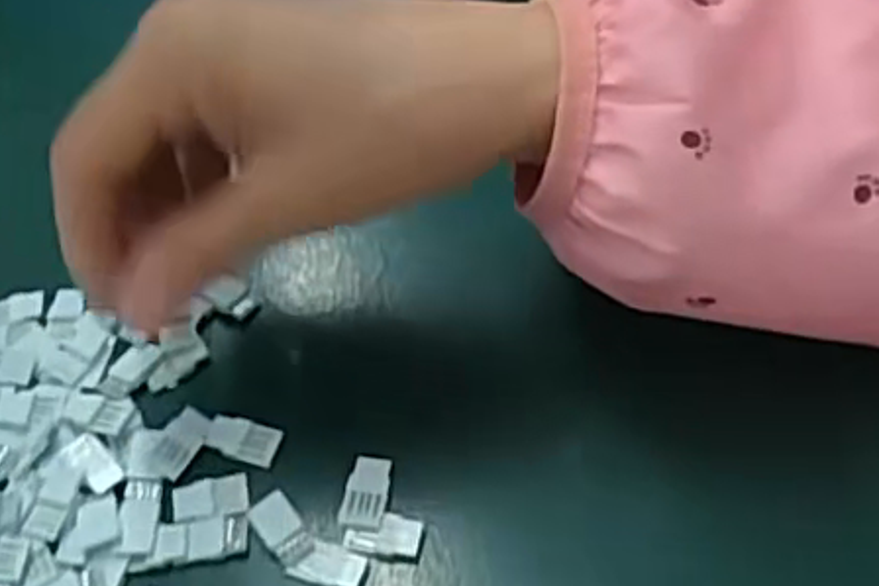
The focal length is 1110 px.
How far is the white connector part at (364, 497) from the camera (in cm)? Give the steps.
Endpoints: (372, 457), (359, 530)
True span ~ 2.0 cm
Span in the image = sqrt((372 - 359)**2 + (530 - 457)**2) = 74 px
Depth = focal length * true span / span in the image = 1110 * 2.0 / 74 = 30.0 cm
